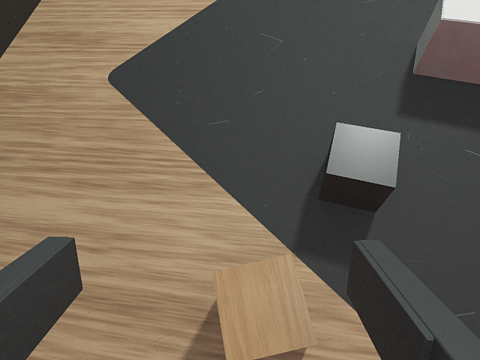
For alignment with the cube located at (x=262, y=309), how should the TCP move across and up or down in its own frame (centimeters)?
Right: 2.0 cm and down: 3.5 cm
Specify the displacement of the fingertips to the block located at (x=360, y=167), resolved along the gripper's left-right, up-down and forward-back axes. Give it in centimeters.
Right: 7.8 cm, up: 2.1 cm and forward: 6.8 cm
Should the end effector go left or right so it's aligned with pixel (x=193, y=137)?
Left
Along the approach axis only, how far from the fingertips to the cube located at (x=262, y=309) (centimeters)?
1.8 cm
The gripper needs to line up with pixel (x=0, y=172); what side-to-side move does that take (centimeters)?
Left: 18.7 cm
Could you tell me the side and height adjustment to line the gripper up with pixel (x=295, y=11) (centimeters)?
Right: 6.3 cm and up: 13.9 cm
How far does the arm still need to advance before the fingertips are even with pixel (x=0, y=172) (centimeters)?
13.6 cm
